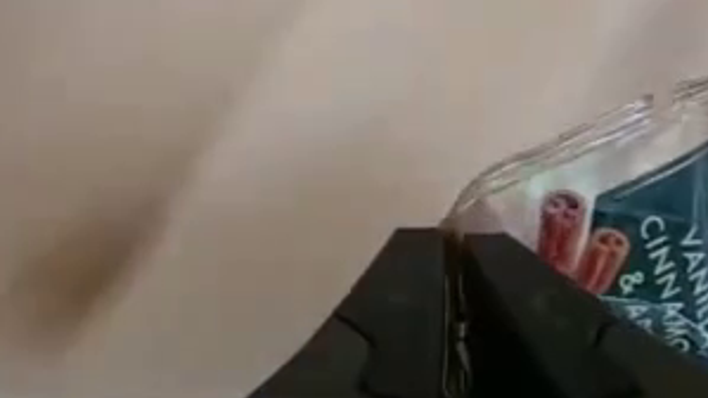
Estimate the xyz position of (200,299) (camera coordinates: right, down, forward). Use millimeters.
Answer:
(-26, 17, 132)

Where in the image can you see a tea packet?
[657,259]

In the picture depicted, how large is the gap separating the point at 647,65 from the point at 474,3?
0.048 meters

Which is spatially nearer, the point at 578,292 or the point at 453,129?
the point at 578,292

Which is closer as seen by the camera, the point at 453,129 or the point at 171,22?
the point at 171,22

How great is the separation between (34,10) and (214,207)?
0.137 feet

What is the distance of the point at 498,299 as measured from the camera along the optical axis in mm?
81

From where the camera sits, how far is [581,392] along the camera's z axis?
0.062 metres

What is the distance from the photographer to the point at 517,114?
15.6 centimetres

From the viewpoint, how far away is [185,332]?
13.2cm

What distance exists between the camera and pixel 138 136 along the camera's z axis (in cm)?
12.3

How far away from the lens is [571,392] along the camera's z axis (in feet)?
0.205

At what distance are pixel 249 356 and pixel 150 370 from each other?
0.017 metres

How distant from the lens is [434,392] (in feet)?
0.207

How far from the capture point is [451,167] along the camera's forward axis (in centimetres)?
15.0

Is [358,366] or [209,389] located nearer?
[358,366]

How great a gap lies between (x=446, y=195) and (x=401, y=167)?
1.2 centimetres

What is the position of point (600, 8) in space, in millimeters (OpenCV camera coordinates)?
(54, -42, 162)
